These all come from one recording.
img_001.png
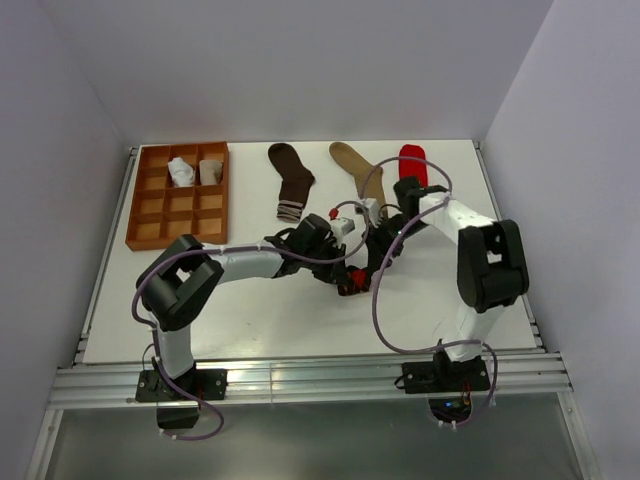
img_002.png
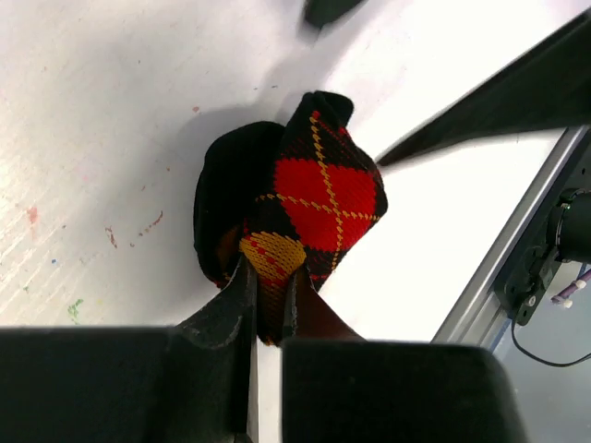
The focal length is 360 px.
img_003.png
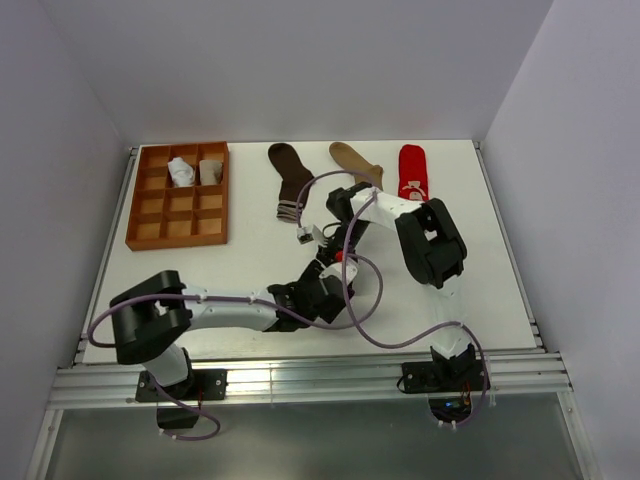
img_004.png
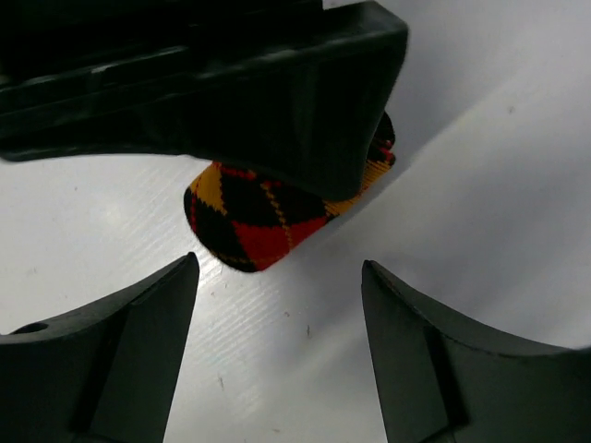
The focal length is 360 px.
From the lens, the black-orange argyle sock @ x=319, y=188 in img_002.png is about 133 mm away.
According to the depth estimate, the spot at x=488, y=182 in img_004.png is 170 mm from the camera.
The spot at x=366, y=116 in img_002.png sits 201 mm from the camera.
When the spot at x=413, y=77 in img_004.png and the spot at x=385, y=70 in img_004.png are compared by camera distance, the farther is the spot at x=413, y=77 in img_004.png.
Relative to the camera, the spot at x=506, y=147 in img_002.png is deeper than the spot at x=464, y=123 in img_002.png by 193 mm.
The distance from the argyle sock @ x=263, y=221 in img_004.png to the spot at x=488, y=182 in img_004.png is 109 mm.
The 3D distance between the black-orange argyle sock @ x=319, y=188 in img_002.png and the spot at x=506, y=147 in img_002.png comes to 222 mm.
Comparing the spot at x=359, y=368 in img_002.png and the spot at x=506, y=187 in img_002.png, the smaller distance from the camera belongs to the spot at x=359, y=368 in img_002.png.
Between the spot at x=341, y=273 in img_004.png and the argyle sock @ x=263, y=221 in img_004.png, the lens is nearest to the argyle sock @ x=263, y=221 in img_004.png.
